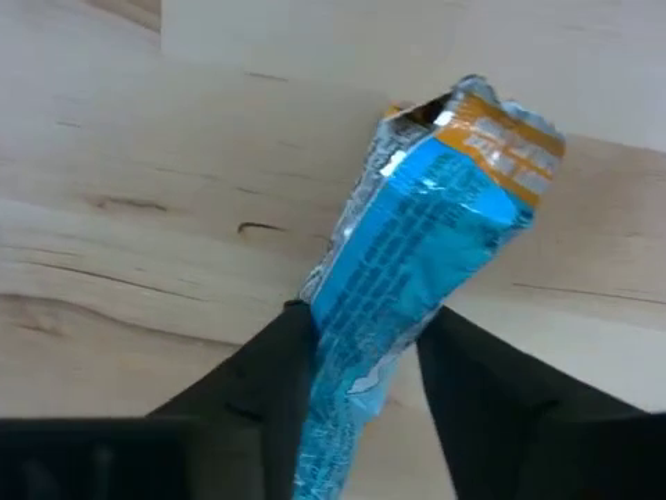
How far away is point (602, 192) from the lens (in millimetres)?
102

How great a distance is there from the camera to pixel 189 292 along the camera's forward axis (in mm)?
128

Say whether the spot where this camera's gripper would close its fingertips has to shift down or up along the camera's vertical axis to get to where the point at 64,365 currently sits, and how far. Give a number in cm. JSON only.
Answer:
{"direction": "down", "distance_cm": 2.0}

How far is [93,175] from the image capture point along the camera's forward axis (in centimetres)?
11.5

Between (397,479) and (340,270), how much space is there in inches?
3.69

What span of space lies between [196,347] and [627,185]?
12.1 centimetres

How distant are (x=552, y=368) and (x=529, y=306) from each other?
0.047 metres

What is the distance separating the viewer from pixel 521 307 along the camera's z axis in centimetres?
11.8

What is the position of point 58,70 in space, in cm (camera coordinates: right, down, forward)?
(-6.5, -4.2, 10.5)

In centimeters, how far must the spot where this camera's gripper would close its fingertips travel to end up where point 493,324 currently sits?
3.5

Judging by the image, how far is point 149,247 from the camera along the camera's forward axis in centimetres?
12.3

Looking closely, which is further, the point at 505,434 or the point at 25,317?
the point at 25,317

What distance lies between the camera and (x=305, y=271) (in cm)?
12.0

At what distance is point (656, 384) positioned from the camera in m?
0.123

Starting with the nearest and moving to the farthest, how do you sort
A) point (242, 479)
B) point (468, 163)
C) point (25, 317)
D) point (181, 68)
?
point (242, 479) < point (468, 163) < point (181, 68) < point (25, 317)

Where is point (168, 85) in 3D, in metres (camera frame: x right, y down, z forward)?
(-0.038, -0.038, 0.103)

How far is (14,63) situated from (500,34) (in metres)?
0.110

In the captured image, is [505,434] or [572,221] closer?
[505,434]

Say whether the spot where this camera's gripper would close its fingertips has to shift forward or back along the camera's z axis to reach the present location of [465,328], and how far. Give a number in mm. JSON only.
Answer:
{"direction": "back", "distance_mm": 20}

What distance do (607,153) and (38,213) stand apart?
14.3 cm

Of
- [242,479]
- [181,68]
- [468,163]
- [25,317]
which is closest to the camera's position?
[242,479]

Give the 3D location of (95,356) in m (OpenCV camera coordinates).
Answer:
(-0.076, 0.034, 0.143)

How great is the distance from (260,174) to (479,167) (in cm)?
5.3

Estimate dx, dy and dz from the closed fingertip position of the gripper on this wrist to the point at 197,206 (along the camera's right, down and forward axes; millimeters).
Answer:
(-44, -29, 7)

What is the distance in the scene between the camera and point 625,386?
0.125 m

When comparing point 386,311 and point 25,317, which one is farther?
point 25,317

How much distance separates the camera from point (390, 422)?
5.52 inches
